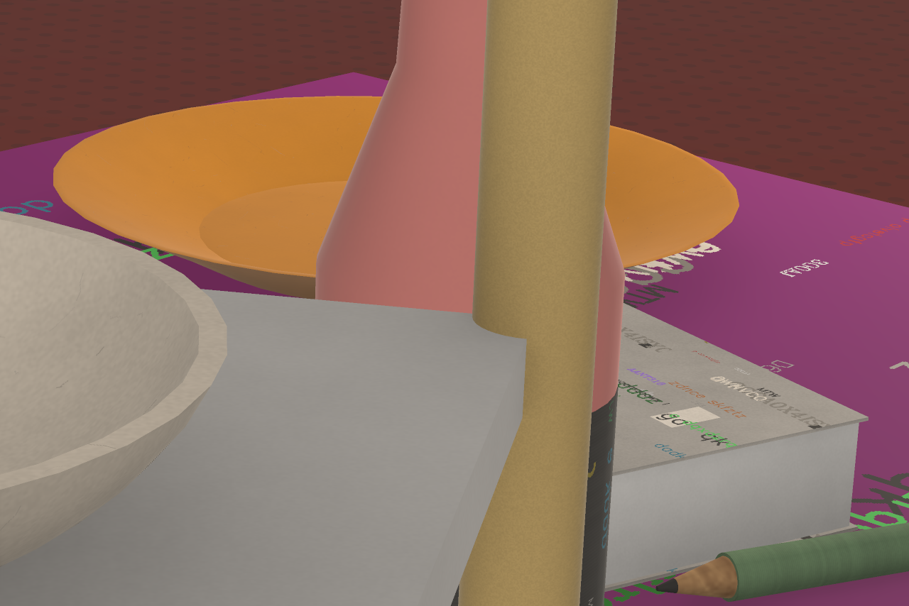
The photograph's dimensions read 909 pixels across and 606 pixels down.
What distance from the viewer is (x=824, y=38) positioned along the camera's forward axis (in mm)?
4611

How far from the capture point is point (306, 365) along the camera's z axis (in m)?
0.35

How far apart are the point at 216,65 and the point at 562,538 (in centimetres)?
389.6

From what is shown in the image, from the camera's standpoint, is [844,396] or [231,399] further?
[844,396]

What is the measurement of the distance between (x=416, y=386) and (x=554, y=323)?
2.8cm

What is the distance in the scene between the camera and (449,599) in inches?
12.22

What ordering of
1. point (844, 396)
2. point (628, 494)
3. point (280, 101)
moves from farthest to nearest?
1. point (280, 101)
2. point (844, 396)
3. point (628, 494)

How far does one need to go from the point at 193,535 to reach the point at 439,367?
64 millimetres

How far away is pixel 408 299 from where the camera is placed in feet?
1.66

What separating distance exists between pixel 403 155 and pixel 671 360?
0.30 m

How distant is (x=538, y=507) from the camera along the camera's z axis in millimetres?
375

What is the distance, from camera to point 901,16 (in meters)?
4.81

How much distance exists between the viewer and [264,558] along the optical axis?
0.29 meters

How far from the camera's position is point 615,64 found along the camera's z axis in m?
4.36

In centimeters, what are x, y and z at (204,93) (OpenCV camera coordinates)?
(-37.0, -31.1, 406.4)

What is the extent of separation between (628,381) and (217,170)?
12.79 inches

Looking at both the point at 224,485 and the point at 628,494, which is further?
the point at 628,494

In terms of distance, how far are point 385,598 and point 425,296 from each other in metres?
0.22

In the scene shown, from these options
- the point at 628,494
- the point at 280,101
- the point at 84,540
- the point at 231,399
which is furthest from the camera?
the point at 280,101

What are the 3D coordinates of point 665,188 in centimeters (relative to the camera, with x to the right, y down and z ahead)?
(8.0, -4.4, 104.0)

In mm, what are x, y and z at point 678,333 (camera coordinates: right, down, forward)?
(67, 9, 824)

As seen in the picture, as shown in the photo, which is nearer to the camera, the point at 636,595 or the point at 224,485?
the point at 224,485

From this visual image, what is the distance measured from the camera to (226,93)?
13.353 ft
